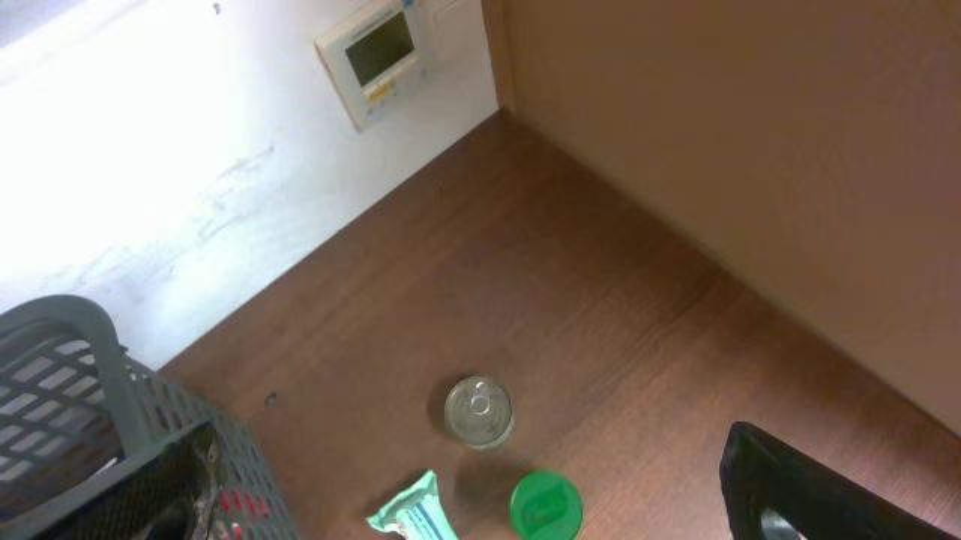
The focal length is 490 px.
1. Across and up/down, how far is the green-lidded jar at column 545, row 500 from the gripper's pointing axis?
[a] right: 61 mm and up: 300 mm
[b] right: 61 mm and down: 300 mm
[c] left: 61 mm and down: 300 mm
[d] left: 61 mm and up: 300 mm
b
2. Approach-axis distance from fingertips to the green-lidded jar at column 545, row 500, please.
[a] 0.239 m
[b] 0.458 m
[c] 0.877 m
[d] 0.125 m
a
